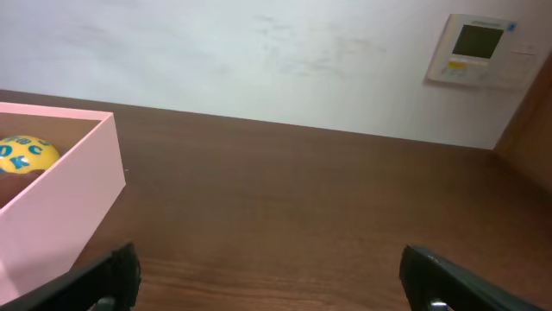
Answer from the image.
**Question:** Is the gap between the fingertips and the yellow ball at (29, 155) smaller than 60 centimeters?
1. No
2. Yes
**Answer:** 2

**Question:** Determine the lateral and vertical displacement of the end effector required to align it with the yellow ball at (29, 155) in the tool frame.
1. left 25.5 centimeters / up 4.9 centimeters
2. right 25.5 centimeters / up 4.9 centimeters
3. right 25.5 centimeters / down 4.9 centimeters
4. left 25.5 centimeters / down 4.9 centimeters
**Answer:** 4

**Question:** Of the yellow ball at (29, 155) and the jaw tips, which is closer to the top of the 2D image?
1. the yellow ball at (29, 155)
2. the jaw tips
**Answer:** 1

